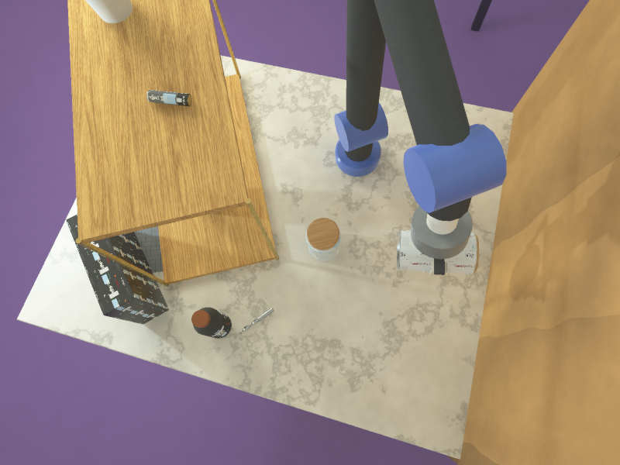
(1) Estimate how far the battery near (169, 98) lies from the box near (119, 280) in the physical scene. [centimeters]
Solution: 32.9
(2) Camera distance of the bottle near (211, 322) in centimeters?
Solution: 73.3
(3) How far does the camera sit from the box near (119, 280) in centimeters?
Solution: 71.6
